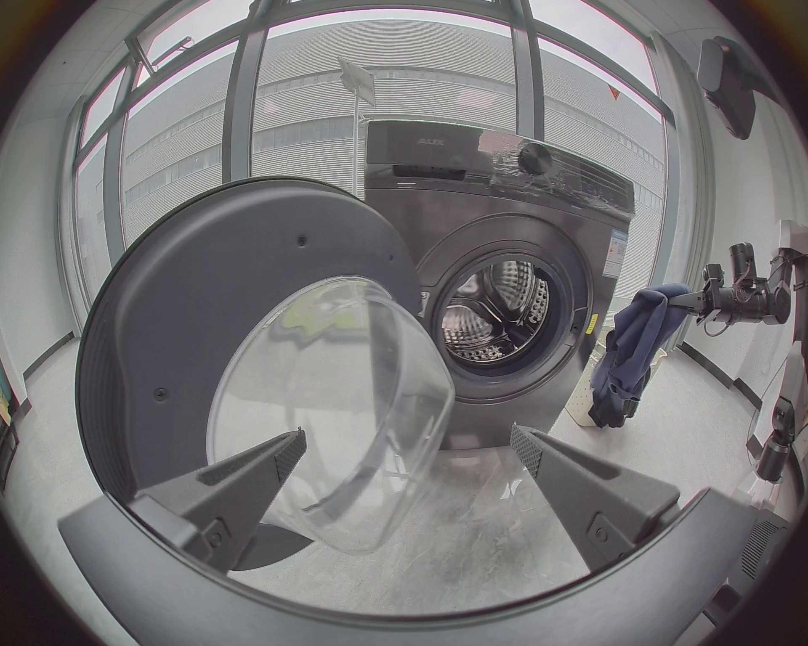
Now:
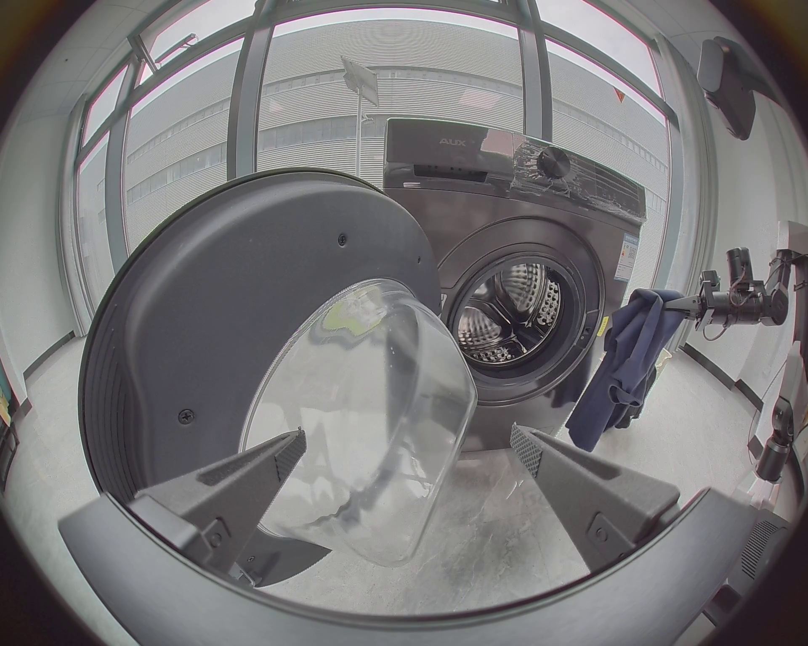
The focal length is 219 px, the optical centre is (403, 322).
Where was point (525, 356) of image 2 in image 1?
[515, 353]
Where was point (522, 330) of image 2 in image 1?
[513, 328]
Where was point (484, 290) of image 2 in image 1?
[474, 289]
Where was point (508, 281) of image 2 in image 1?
[500, 279]
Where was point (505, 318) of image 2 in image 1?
[496, 316]
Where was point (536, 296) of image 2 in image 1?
[527, 294]
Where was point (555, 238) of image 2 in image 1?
[539, 234]
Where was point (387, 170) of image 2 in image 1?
[369, 172]
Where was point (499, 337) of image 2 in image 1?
[490, 336]
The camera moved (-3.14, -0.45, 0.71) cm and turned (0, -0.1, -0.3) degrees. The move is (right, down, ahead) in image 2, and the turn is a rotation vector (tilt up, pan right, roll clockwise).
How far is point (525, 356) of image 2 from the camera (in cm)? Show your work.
Same point in image 1: (515, 353)
Lens distortion: too large to triangulate
Estimated depth ~ 55.6 cm
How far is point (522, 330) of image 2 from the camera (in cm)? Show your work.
Same point in image 1: (513, 328)
Lens distortion: too large to triangulate
Estimated depth ~ 75.4 cm
